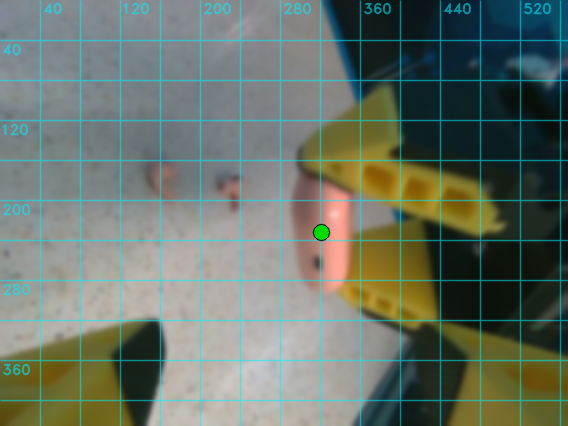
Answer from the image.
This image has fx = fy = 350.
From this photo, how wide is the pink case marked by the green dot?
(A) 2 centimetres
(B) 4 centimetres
(A) 2 centimetres

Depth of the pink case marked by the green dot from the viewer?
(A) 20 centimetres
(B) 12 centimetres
(B) 12 centimetres

